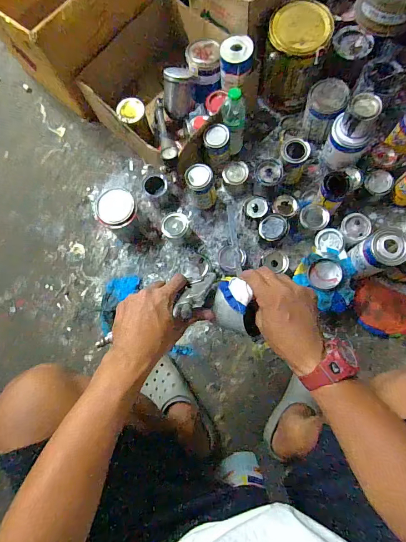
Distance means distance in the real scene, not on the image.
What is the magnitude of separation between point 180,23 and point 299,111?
42.7 centimetres

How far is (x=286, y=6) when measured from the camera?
0.785 m

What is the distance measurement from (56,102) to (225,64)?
1.888ft

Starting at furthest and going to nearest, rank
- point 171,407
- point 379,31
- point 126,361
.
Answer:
1. point 379,31
2. point 171,407
3. point 126,361

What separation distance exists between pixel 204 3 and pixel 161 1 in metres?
0.130

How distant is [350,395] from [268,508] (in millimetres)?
171

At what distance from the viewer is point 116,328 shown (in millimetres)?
445

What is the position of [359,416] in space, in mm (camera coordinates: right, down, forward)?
(189, 176, 370)

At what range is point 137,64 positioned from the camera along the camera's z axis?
0.971 meters

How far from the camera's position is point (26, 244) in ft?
3.148

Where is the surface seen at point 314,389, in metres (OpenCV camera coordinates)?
(0.145, 0.155, 0.402)

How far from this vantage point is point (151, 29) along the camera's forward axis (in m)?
0.927

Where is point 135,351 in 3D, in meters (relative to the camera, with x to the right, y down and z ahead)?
(-0.088, 0.105, 0.410)

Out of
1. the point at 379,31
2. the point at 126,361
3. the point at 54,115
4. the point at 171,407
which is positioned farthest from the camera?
the point at 54,115

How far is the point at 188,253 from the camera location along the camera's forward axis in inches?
35.60

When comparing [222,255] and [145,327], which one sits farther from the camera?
[222,255]

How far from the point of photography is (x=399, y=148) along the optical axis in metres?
0.822

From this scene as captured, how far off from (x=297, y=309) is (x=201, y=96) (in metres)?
0.745

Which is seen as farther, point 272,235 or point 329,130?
point 329,130

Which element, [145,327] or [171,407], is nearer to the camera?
[145,327]

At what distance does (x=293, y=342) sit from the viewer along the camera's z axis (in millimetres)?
410

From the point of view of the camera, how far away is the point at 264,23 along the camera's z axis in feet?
2.600

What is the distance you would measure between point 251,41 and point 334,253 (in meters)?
0.551
